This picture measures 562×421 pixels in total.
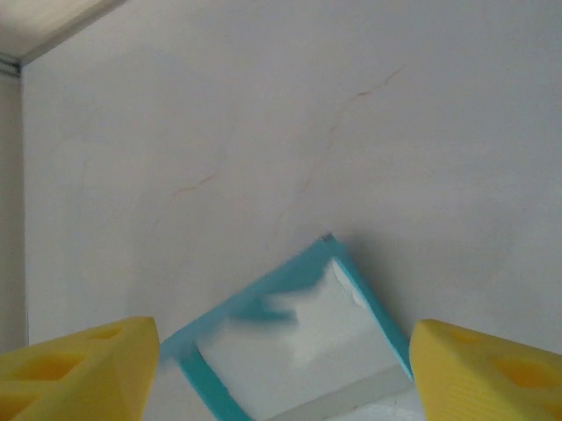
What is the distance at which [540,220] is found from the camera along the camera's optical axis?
249mm

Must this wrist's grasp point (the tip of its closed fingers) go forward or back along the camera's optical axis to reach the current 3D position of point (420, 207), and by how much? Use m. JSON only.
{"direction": "forward", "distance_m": 0.198}

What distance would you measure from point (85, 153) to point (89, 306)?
24.3 centimetres

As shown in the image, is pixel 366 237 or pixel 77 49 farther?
pixel 77 49

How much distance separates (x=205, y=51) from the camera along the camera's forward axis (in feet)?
1.378

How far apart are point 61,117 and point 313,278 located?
53.5 cm

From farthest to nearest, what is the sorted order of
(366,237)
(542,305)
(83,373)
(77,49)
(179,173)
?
(77,49)
(179,173)
(366,237)
(542,305)
(83,373)

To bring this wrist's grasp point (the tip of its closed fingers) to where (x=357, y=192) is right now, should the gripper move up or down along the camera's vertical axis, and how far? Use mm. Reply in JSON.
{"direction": "up", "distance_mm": 50}

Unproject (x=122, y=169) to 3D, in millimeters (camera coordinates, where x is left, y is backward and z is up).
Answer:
(228, -499, 59)

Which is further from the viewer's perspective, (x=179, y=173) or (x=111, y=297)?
(x=111, y=297)

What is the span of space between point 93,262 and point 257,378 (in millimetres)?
325

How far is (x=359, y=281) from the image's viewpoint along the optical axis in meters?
0.300

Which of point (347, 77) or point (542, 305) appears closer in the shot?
point (542, 305)

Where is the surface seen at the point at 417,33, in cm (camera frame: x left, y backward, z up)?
(-11.9, -29.5, 15.3)

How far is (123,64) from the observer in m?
0.503

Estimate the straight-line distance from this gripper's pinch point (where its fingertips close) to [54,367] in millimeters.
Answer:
54

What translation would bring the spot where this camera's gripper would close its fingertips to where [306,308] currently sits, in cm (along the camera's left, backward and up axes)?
(-2.6, -24.9, -6.4)

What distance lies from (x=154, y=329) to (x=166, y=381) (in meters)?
0.415

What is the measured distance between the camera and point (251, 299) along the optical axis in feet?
1.176

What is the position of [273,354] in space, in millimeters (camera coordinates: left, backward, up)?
(6, -362, -152)

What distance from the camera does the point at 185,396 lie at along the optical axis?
0.426 m

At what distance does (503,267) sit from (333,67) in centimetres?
23.0

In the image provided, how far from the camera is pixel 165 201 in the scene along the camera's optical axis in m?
0.451

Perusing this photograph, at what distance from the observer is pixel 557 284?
0.244 m

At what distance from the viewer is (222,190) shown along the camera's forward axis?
40.2 cm

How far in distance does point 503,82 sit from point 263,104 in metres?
0.221

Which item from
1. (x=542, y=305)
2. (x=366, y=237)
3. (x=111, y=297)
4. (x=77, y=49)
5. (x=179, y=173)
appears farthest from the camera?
(x=77, y=49)
